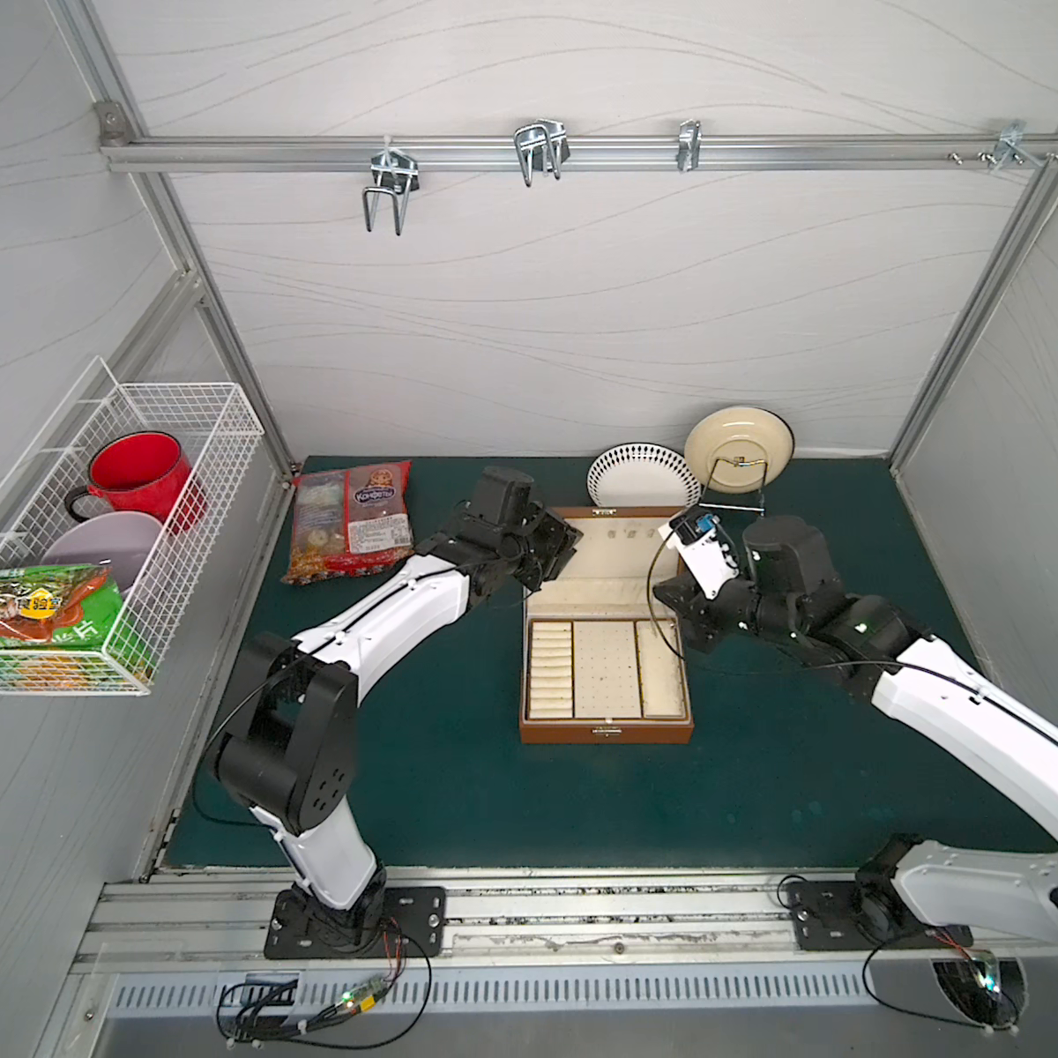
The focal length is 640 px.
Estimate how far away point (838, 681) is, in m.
0.54
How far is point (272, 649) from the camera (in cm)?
48.5
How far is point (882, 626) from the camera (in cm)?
54.3
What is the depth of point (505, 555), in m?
0.69
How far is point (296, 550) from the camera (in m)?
1.06
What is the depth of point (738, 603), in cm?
64.8
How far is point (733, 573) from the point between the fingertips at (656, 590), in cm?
10.5
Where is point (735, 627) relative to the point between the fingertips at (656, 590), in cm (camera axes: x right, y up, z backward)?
6.6, -2.5, 10.9
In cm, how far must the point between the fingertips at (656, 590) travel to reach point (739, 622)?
13.6
